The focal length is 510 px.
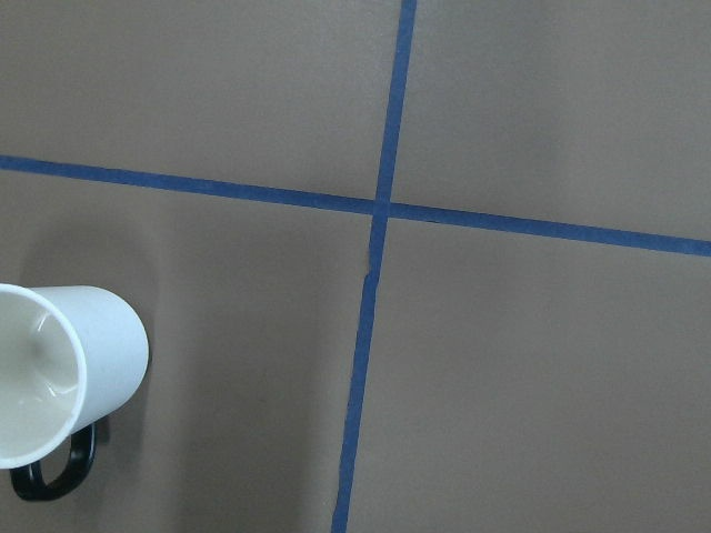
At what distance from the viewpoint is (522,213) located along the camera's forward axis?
338 mm

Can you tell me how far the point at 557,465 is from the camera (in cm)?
33.7

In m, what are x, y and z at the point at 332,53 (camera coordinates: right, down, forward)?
(-0.016, -0.141, 0.343)

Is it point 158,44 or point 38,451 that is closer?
point 38,451

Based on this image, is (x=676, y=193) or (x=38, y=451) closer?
(x=38, y=451)

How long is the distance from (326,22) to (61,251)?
23.8cm

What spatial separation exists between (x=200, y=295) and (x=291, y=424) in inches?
4.19

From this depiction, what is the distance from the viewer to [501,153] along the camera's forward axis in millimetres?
338

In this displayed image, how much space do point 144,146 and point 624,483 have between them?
39.0cm

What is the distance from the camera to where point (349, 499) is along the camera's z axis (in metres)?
0.343

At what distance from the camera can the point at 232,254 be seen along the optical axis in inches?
13.63

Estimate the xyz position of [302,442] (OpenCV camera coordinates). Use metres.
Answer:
(-0.036, 0.119, 0.345)

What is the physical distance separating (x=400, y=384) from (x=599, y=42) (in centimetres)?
26.0

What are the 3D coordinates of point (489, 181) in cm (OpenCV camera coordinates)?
(8.7, -5.5, 33.9)

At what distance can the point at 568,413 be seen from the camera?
33.7cm

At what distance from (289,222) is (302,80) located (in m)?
0.096

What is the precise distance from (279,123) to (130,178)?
10.8cm

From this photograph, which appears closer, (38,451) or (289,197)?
(38,451)

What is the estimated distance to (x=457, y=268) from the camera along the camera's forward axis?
340mm

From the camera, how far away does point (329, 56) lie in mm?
343

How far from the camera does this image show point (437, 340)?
340 millimetres
